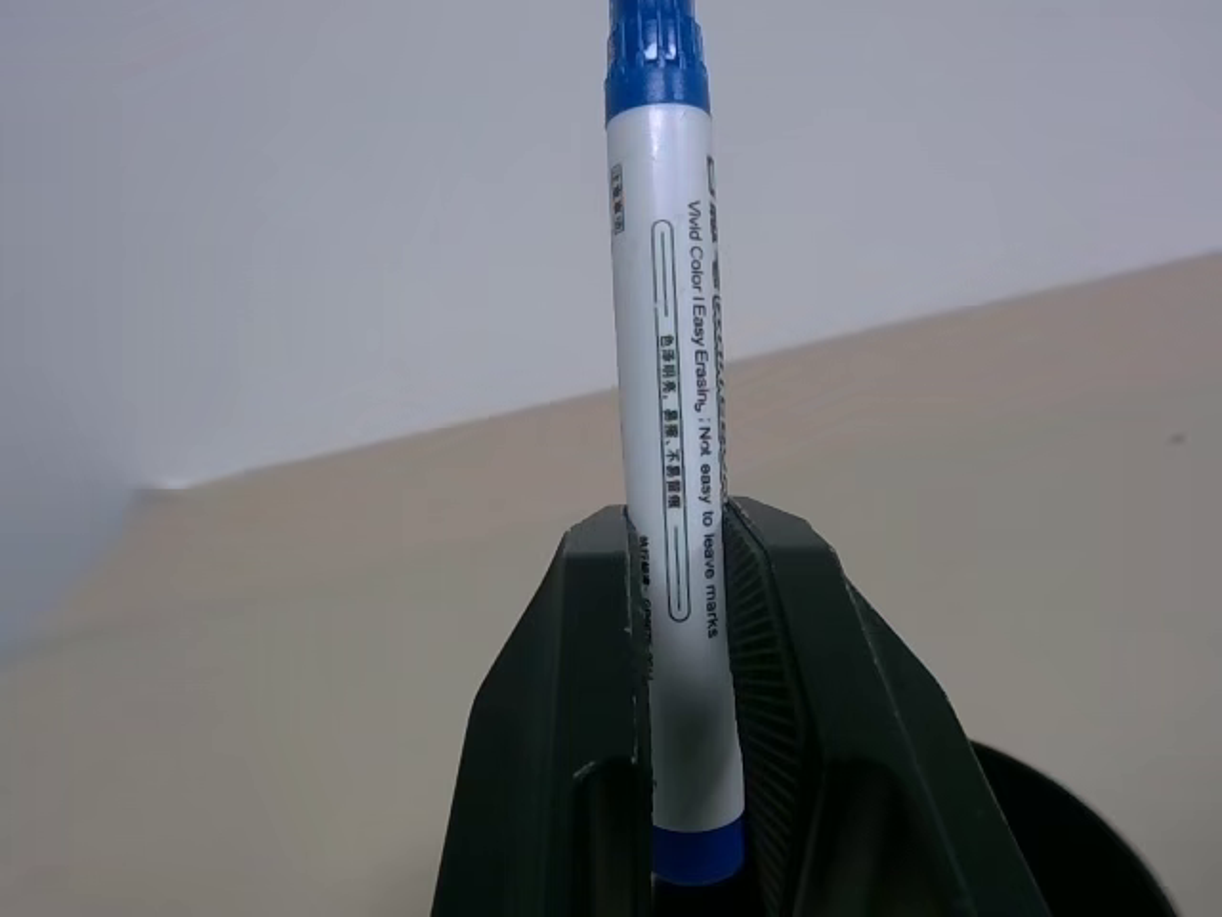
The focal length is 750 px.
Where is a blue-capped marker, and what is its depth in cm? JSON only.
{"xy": [659, 128], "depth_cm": 8.9}
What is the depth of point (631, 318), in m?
0.094
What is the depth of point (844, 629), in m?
0.068
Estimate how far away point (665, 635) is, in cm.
9.2
